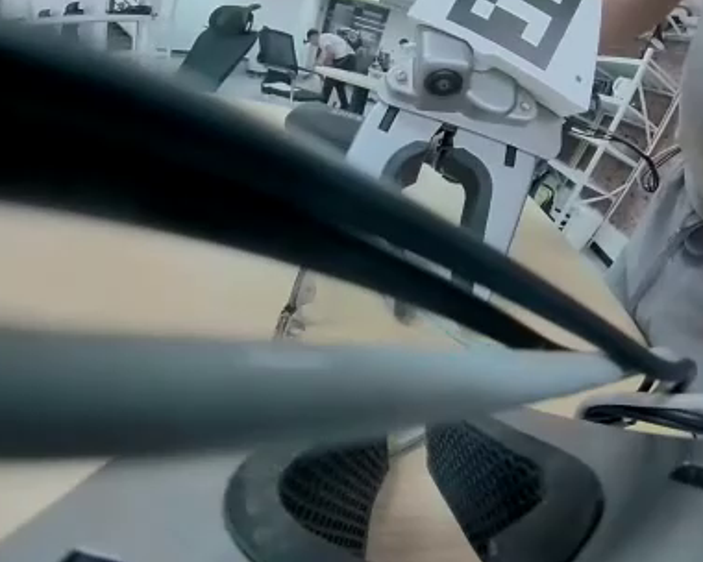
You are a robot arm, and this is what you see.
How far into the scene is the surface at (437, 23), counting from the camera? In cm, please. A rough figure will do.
8 cm
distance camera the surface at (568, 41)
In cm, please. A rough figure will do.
7 cm
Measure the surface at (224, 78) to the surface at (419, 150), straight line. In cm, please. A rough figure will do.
141 cm
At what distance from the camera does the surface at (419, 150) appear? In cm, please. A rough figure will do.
13 cm
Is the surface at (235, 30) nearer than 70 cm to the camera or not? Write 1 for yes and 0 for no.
0
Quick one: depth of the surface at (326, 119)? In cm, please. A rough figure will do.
29 cm
